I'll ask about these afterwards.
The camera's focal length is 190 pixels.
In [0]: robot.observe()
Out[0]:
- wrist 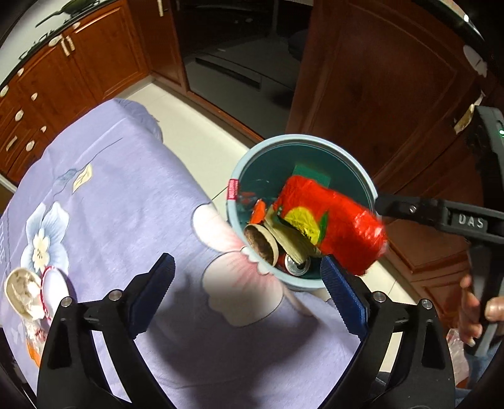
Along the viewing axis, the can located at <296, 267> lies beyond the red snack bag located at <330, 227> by 4 inches.
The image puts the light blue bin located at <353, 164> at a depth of 11 inches.
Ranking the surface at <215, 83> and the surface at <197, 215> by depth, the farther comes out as the surface at <215, 83>.
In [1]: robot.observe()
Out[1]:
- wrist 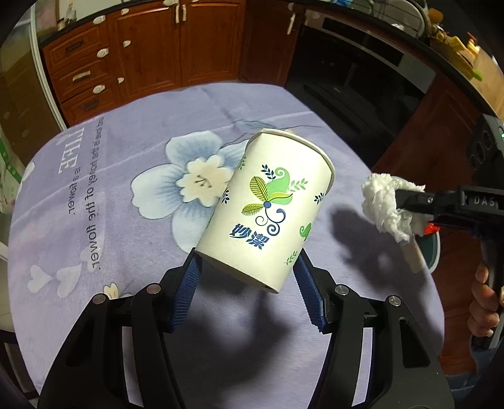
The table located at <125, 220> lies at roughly 7 inches from the camera.
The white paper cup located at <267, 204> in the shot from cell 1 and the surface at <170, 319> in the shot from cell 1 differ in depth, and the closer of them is the surface at <170, 319> in the shot from cell 1.
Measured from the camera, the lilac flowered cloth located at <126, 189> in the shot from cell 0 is 8 inches away.
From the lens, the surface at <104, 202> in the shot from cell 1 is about 7 inches away.
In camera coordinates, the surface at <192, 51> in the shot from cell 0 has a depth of 23 inches.
